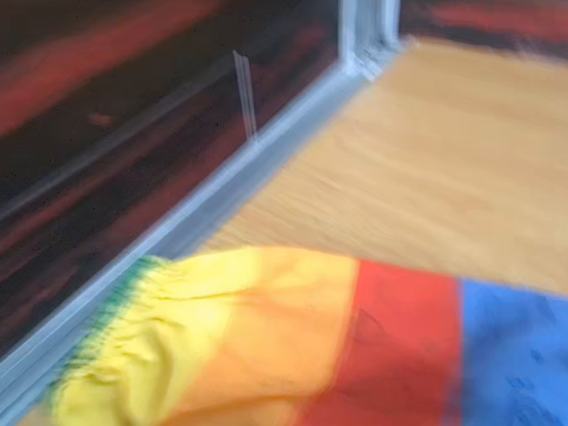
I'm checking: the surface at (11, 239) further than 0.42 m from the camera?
No
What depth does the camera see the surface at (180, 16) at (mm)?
283
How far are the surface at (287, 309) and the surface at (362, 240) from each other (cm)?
6.2
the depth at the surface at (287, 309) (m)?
0.212
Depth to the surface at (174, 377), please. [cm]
19.0
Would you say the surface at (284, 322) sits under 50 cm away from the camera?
Yes
